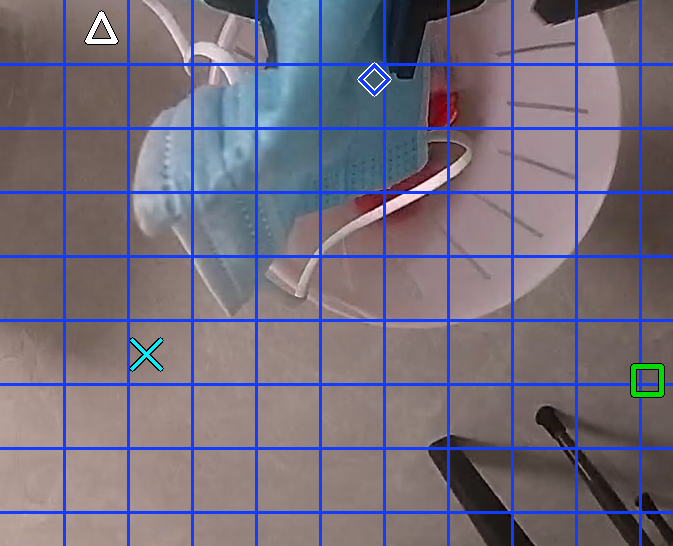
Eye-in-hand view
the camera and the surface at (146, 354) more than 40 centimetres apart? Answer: yes
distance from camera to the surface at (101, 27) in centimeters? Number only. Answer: 75.1
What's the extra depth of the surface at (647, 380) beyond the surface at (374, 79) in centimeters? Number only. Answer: 95.1
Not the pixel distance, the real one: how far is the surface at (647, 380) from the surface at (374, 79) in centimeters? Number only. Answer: 115.4
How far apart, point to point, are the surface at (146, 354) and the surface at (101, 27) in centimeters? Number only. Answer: 49.4
